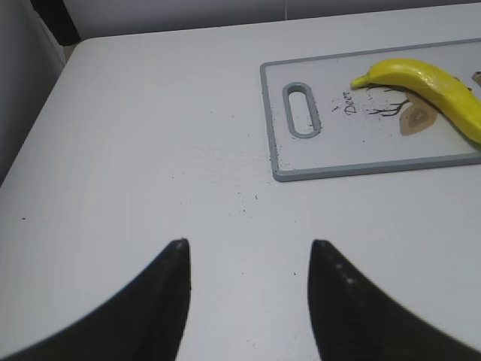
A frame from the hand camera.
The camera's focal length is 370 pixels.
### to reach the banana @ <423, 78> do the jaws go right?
yes

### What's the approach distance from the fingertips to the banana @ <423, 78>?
It's 37.7 centimeters.

